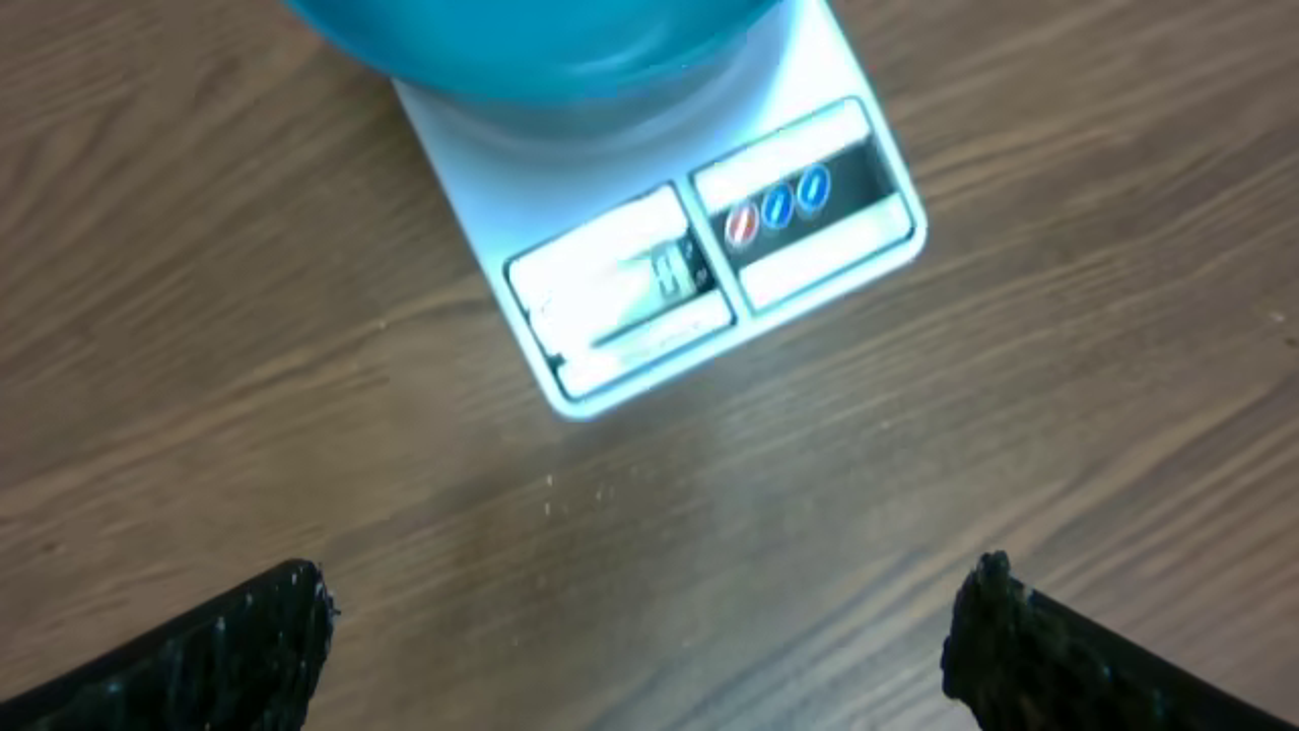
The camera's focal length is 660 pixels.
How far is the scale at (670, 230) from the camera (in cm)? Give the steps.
Actual size ≈ 15.2 cm
Opposite edges: (477, 258), (860, 73)
Apparent size = √((860 − 477)² + (258 − 73)²) = 425 px
Depth = focal length × actual size / apparent size = 660 × 15.2 / 425 = 23.6 cm
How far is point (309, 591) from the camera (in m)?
0.092
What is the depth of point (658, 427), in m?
0.251
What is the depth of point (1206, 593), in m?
0.249
